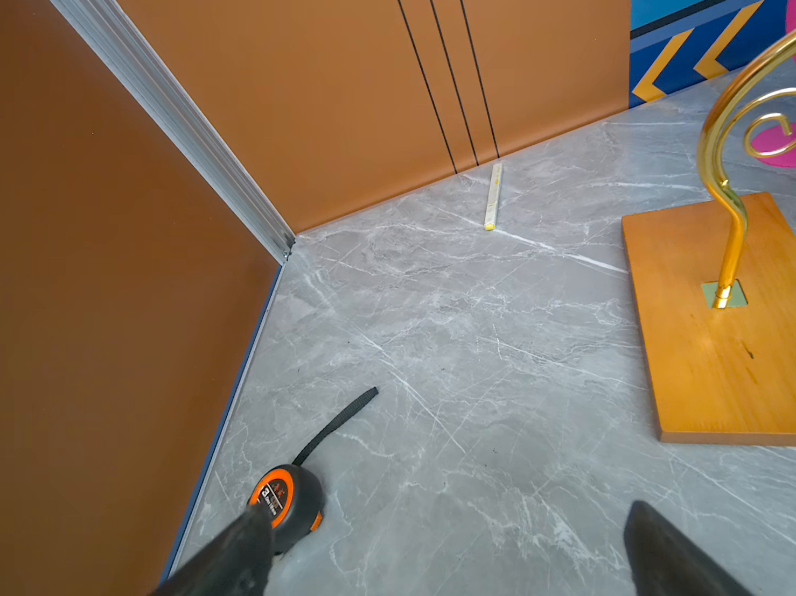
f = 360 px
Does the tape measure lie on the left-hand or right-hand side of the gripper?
Left.
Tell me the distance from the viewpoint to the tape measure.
290 millimeters.
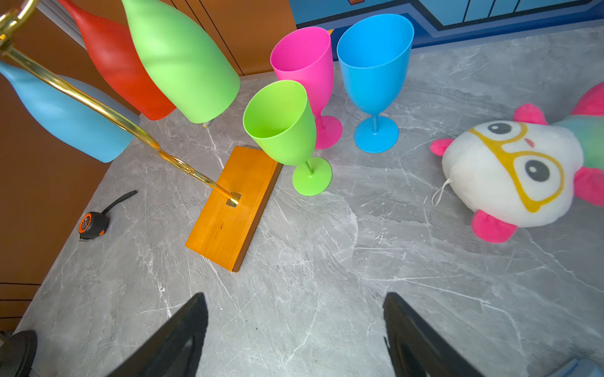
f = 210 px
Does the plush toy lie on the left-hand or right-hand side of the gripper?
Right.
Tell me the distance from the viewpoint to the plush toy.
218 millimeters.
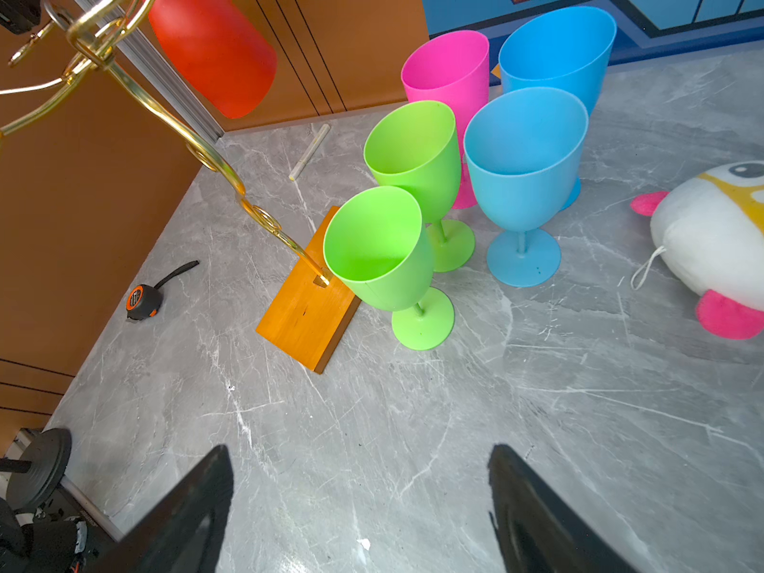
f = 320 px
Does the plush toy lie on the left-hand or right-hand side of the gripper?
Right.
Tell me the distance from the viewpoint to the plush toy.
230 millimeters.
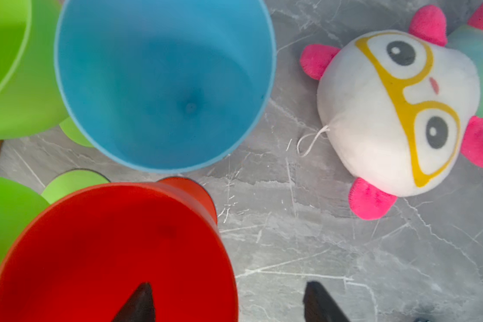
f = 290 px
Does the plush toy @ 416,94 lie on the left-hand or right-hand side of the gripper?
Right.
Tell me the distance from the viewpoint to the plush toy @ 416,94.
204 millimeters.
